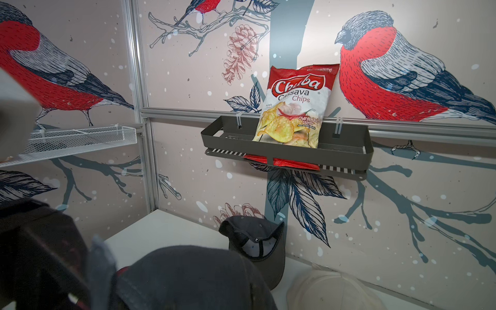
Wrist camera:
To fit around the chip bag at (298, 89), the fingers should spread 161 mm.
Comparing the cap fabric at (255, 236) with the chip bag at (298, 89), the object at greater depth is the cap fabric.
